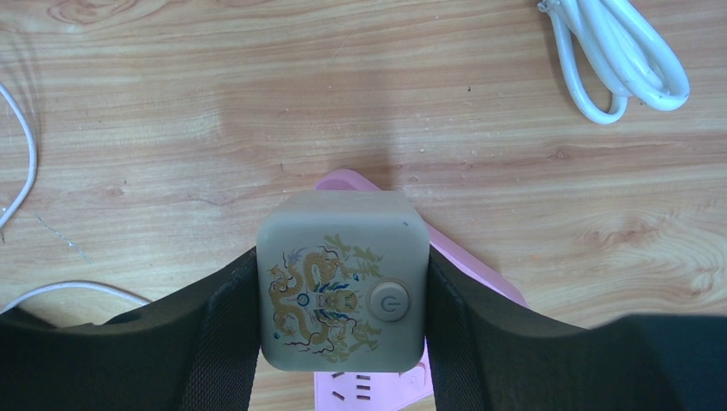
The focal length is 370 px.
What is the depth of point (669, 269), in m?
0.236
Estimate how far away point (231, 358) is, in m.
0.103
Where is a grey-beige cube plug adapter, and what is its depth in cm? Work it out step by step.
Position in the image: (342, 248)
Endpoints: (258, 279), (426, 283)
Size in the image = √((426 − 258)² + (283 − 279)²) = 168 px
True size ≈ 5.6 cm
Depth = focal length × true size ÷ size in the image = 370 × 5.6 ÷ 168 = 12.3 cm
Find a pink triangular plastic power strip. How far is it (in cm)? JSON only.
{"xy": [363, 390], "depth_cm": 19.8}
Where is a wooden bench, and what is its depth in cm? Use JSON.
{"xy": [171, 102], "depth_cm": 20.3}
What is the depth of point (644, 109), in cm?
21.6
